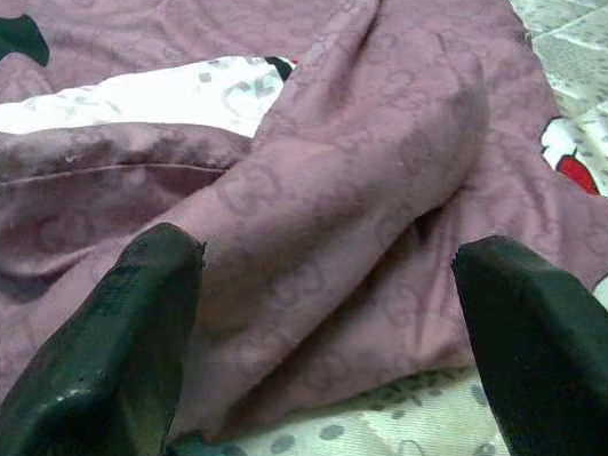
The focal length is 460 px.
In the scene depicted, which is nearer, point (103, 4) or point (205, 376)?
point (205, 376)

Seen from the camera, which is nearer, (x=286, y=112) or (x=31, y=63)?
(x=286, y=112)

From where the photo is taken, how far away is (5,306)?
0.130 meters

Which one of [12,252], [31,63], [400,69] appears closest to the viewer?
[12,252]

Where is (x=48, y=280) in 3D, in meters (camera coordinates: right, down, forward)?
(-0.075, 0.015, 0.135)

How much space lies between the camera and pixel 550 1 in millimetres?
507

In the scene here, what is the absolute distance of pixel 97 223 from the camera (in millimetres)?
139

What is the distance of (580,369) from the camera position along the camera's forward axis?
0.201 feet

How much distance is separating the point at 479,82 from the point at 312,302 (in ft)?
0.385

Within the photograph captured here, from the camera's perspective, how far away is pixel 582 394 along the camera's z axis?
61mm

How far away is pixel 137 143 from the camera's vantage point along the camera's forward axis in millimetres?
142

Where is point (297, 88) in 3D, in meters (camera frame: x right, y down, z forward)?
(-0.003, -0.058, 0.194)

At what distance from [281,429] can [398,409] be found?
4.4 centimetres

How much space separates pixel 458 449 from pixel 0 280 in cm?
15.9

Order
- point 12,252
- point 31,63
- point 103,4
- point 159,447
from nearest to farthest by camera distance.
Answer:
point 159,447
point 12,252
point 31,63
point 103,4

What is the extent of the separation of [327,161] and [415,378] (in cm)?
9.5

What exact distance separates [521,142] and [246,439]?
20.4 centimetres

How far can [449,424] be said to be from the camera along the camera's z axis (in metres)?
0.170

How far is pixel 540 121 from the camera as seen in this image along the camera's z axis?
0.917ft

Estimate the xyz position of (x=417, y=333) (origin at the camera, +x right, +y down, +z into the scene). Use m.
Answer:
(0.040, 0.037, 0.166)

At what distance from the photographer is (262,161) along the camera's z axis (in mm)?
135

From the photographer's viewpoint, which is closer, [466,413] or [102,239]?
[102,239]

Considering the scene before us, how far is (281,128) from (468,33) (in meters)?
0.248
